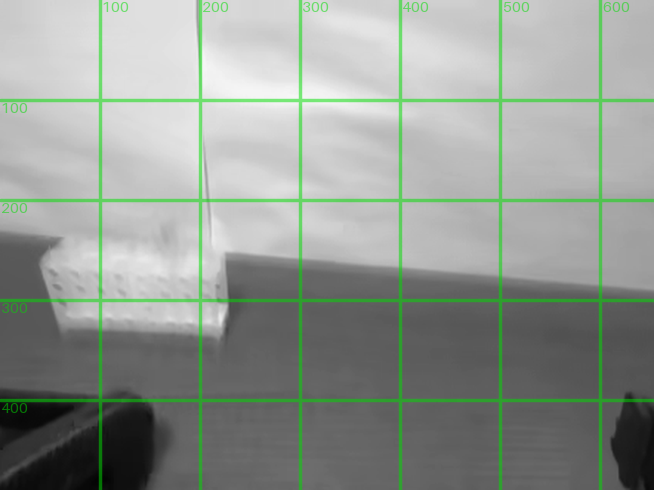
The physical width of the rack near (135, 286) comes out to 4 in.
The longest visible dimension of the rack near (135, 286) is 7 in.
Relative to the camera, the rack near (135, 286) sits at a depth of 20 in.
